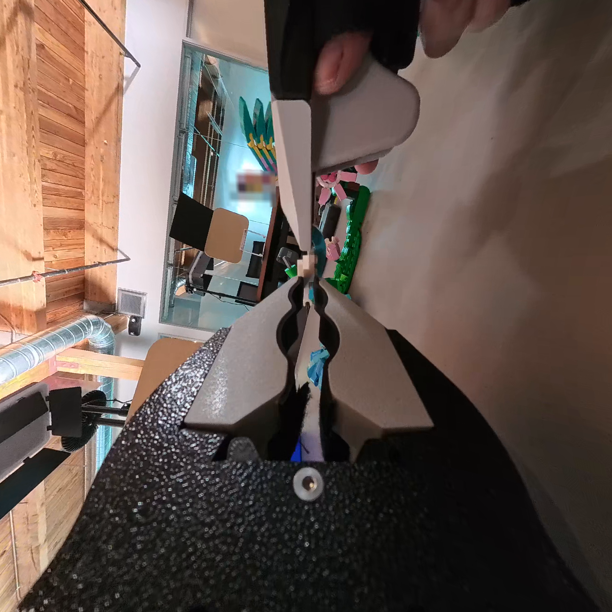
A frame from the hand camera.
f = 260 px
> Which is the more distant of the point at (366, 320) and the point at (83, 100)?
The point at (83, 100)
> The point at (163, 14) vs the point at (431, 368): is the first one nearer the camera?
No
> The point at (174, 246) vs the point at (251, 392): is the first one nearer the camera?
No
